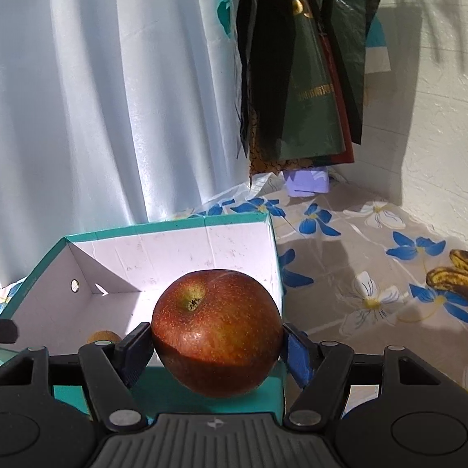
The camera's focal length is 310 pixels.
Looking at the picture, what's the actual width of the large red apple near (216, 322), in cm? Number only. 5
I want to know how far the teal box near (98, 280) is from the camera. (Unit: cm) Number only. 44
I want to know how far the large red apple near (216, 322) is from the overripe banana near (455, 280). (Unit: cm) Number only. 37
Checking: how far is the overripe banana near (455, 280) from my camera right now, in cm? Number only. 30
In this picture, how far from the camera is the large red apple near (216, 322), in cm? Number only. 11
